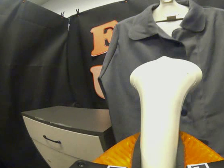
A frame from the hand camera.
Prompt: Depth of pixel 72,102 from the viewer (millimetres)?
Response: 1322 millimetres.

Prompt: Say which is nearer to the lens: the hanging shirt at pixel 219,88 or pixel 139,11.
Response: The hanging shirt at pixel 219,88.

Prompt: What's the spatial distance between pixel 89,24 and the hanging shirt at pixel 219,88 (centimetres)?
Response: 135.2 centimetres.

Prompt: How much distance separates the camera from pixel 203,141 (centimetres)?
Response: 25.1 centimetres.

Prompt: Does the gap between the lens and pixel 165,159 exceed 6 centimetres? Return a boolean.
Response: True

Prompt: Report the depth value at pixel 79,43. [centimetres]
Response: 131.8 centimetres.

